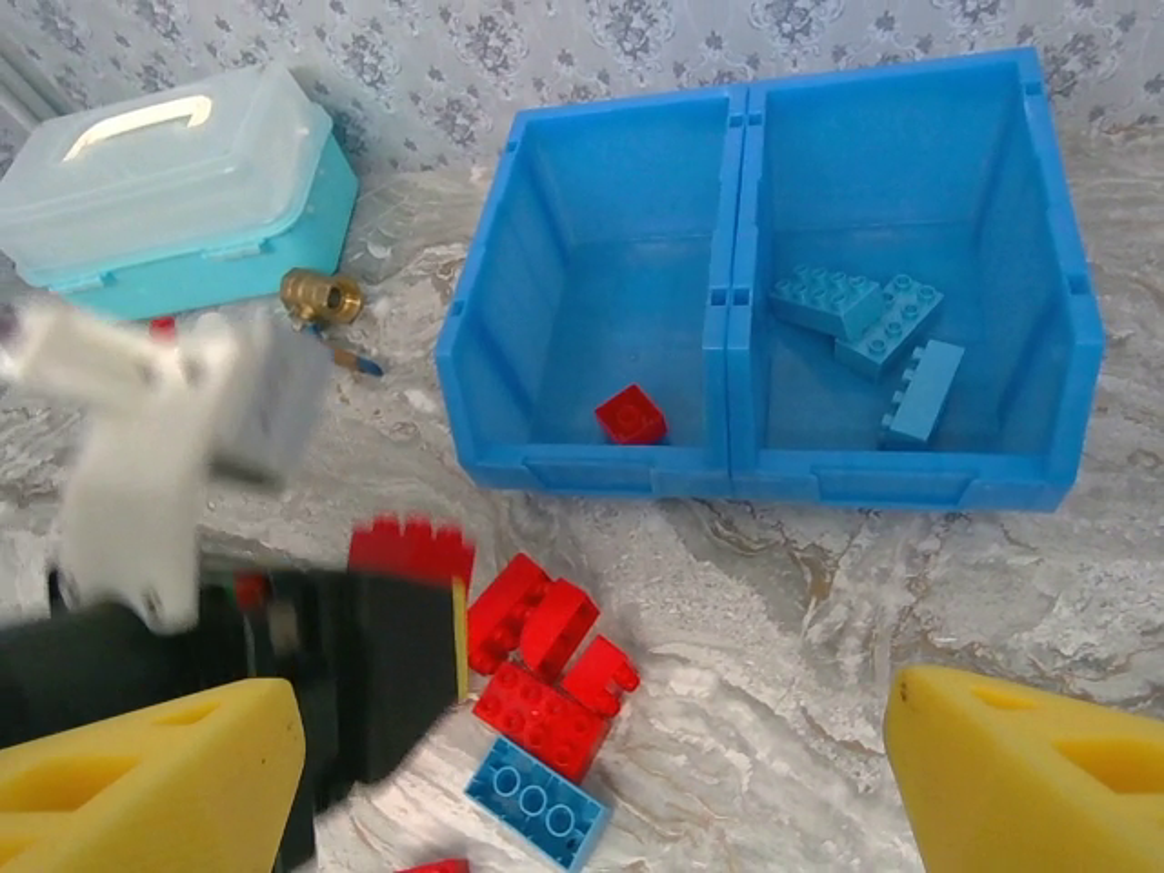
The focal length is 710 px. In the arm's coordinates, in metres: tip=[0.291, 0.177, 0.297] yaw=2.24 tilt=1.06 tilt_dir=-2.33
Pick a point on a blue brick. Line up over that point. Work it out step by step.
Blue brick: at (515, 786)
Spot straight below the gripper: (752, 855)
Offset right in the image ≈ -0.105 m
Offset up in the image ≈ 0.031 m
Image right, in the arm's axes = (cos(yaw), sin(yaw)) = (cos(2.24), sin(2.24)) = (-0.620, 0.784)
Image up, in the arm's axes = (-sin(yaw), cos(yaw)) = (-0.784, -0.620)
Move = offset right × image right + offset up × image up = -0.105 × (-0.620, 0.784) + 0.031 × (-0.784, -0.620) = (0.041, -0.102) m
Target = tip + move = (0.291, 0.177) + (0.041, -0.102) = (0.332, 0.075) m
Distance to move = √(0.041² + (-0.102)²) = 0.110 m
Lined up already (within 0.02 m)? 0.110 ≥ 0.02, so no
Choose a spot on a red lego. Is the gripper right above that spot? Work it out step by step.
Red lego: at (551, 726)
Spot straight below the gripper: (752, 855)
Offset right in the image ≈ -0.089 m
Offset up in the image ≈ 0.058 m
Image right, in the arm's axes = (cos(yaw), sin(yaw)) = (cos(2.24), sin(2.24)) = (-0.620, 0.784)
Image up, in the arm's axes = (-sin(yaw), cos(yaw)) = (-0.784, -0.620)
Move = offset right × image right + offset up × image up = -0.089 × (-0.620, 0.784) + 0.058 × (-0.784, -0.620) = (0.010, -0.106) m
Target = tip + move = (0.291, 0.177) + (0.010, -0.106) = (0.301, 0.071) m
Distance to move = √(0.010² + (-0.106)²) = 0.106 m
Lined up (within 0.02 m)? 0.106 ≥ 0.02, so no
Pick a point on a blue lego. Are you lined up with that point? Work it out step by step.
Blue lego: at (833, 304)
Spot straight below the gripper: (752, 855)
Offset right in the image ≈ 0.088 m
Offset up in the image ≈ 0.269 m
Image right, in the arm's axes = (cos(yaw), sin(yaw)) = (cos(2.24), sin(2.24)) = (-0.620, 0.784)
Image up, in the arm's axes = (-sin(yaw), cos(yaw)) = (-0.784, -0.620)
Move = offset right × image right + offset up × image up = 0.088 × (-0.620, 0.784) + 0.269 × (-0.784, -0.620) = (-0.265, -0.098) m
Target = tip + move = (0.291, 0.177) + (-0.265, -0.098) = (0.026, 0.079) m
Distance to move = √((-0.265)² + (-0.098)²) = 0.283 m
Lined up (within 0.02 m)? 0.283 ≥ 0.02, so no
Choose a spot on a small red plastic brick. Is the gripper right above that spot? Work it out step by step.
Small red plastic brick: at (632, 419)
Spot straight below the gripper: (752, 855)
Offset right in the image ≈ -0.037 m
Offset up in the image ≈ 0.228 m
Image right, in the arm's axes = (cos(yaw), sin(yaw)) = (cos(2.24), sin(2.24)) = (-0.620, 0.784)
Image up, in the arm's axes = (-sin(yaw), cos(yaw)) = (-0.784, -0.620)
Move = offset right × image right + offset up × image up = -0.037 × (-0.620, 0.784) + 0.228 × (-0.784, -0.620) = (-0.156, -0.170) m
Target = tip + move = (0.291, 0.177) + (-0.156, -0.170) = (0.135, 0.007) m
Distance to move = √((-0.156)² + (-0.170)²) = 0.231 m
Lined up (within 0.02 m)? 0.231 ≥ 0.02, so no
